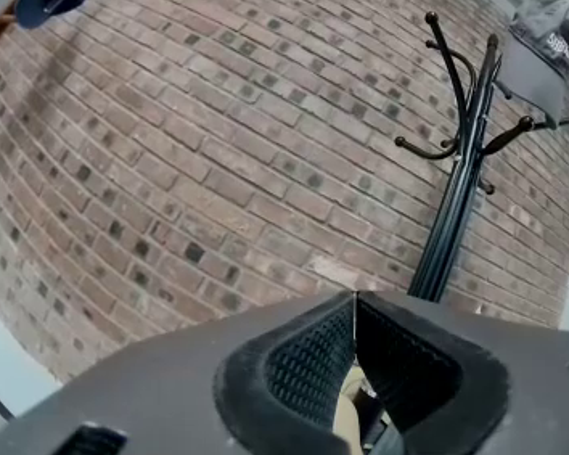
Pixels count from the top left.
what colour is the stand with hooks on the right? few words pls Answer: Black
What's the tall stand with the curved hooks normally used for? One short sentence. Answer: It's normally used for hanging coats and hats.
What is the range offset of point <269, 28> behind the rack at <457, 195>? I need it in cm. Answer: The gap is 27.2 centimetres.
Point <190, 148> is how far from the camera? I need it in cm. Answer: 59.0 centimetres or so.
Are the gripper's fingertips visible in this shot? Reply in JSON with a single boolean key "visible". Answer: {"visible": true}
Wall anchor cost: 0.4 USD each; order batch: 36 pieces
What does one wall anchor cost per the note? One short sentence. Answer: One wall anchor costs 0.4 USD.
